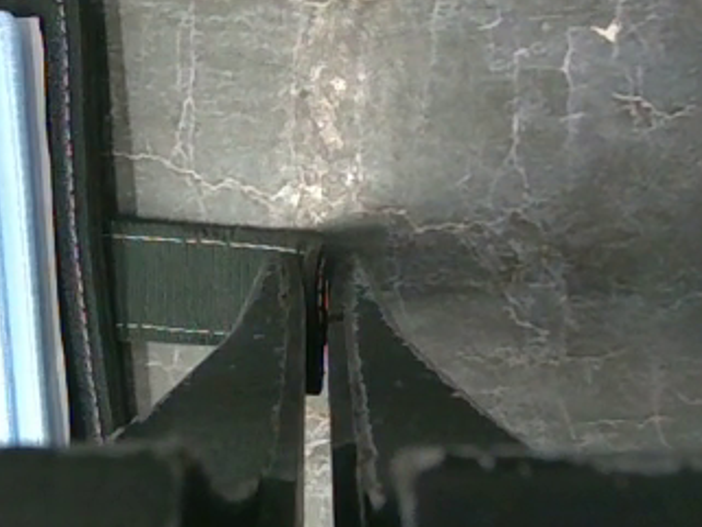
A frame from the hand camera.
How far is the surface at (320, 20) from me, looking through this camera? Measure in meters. 0.145 meters or so.
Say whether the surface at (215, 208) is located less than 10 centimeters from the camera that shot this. No
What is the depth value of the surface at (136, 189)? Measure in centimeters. It's roughly 16.4 centimeters from the lens.
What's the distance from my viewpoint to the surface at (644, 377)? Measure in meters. The surface at (644, 377) sits about 0.143 meters away.
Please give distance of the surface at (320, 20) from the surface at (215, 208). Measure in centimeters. ~3.7 centimeters
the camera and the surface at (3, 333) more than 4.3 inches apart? Yes
